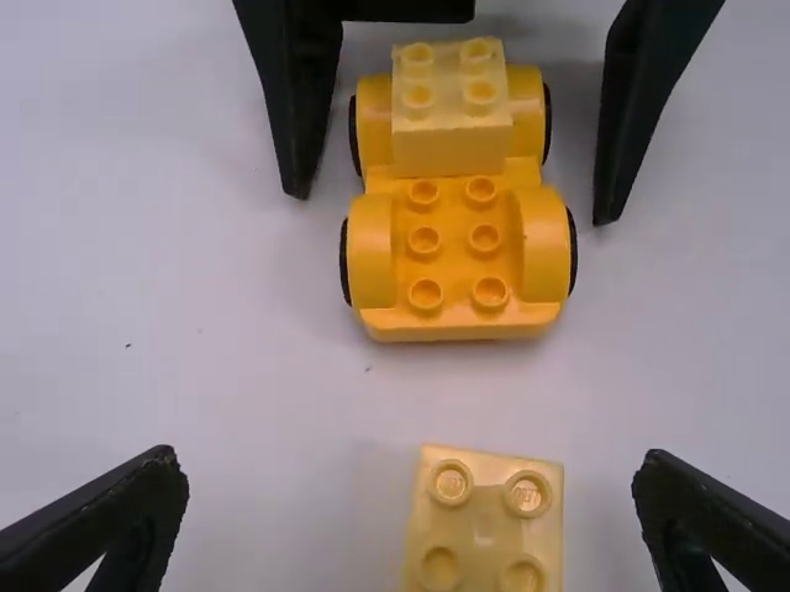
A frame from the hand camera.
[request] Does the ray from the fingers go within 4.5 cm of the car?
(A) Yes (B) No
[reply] (A) Yes
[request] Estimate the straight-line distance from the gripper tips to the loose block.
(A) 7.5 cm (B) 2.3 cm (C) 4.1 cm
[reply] (B) 2.3 cm
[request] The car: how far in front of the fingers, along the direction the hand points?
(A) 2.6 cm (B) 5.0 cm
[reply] (B) 5.0 cm
